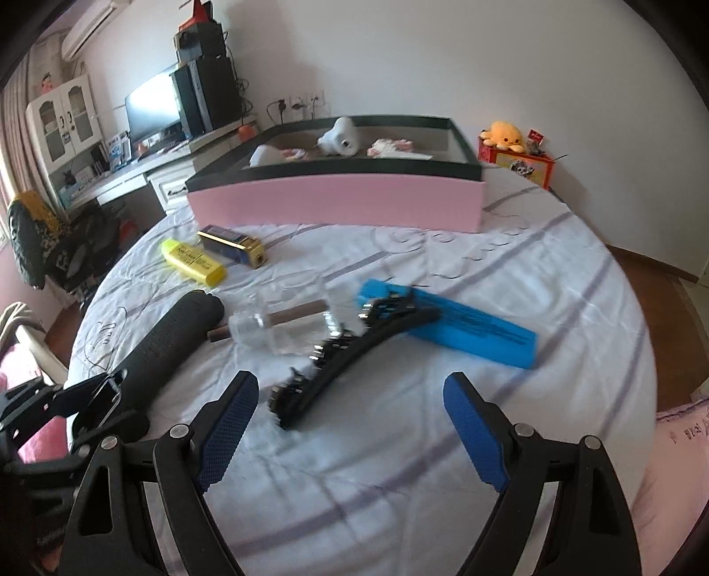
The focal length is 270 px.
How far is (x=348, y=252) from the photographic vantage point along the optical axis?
7.72 inches

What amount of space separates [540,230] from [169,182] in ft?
3.937

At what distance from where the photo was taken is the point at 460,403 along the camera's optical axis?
9.3cm

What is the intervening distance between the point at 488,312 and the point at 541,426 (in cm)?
7.2

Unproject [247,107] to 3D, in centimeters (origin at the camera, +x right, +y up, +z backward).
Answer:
(-51.5, 99.6, -105.8)

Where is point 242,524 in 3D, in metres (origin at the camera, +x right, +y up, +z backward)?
(-0.044, -0.092, -0.079)

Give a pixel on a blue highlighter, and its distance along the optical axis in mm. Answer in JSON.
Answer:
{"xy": [465, 328], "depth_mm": 124}

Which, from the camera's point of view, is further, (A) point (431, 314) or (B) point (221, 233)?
(B) point (221, 233)

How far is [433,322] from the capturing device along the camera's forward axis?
0.424 feet

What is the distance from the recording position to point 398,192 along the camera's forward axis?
7.60 inches

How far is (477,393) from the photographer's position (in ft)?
0.293

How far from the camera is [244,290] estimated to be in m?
0.180

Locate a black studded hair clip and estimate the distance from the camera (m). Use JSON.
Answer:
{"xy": [354, 355], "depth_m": 0.122}

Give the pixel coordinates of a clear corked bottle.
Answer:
[283, 328]

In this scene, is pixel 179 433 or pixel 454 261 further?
pixel 454 261

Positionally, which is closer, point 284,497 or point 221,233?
point 284,497

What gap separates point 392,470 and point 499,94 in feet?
4.560

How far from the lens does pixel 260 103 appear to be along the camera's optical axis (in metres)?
1.039

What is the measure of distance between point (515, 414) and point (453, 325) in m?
0.054

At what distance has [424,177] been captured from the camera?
0.179 meters
